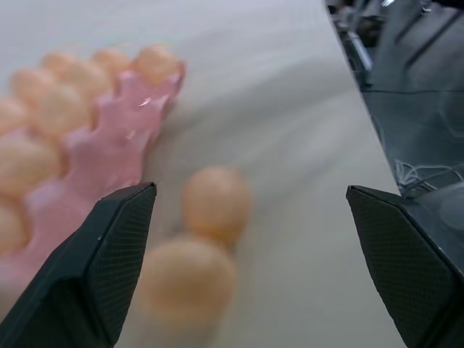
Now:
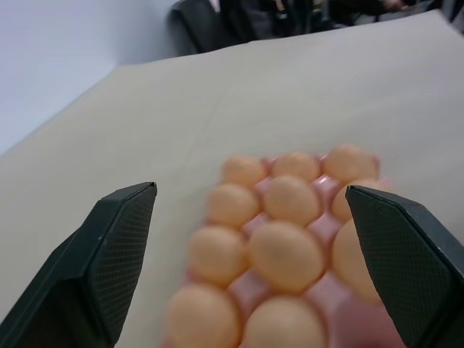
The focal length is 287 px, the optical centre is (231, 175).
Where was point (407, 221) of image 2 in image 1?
on the gripper
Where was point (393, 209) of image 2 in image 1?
on the gripper
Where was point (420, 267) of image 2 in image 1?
on the gripper
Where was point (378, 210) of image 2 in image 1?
on the gripper
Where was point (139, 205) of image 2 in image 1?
on the gripper
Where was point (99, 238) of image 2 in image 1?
on the gripper
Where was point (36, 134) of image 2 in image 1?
out of view
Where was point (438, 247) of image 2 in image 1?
on the gripper
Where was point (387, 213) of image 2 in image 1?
on the gripper
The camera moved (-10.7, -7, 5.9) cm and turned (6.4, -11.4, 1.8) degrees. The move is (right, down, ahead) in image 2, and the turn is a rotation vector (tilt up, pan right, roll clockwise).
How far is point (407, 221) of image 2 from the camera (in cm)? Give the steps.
Same point in image 1: it moves with the camera, so can't triangulate
Depth ≈ 7.0 cm
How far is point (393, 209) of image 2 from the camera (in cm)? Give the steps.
Same point in image 1: it moves with the camera, so can't triangulate
Depth ≈ 7.5 cm
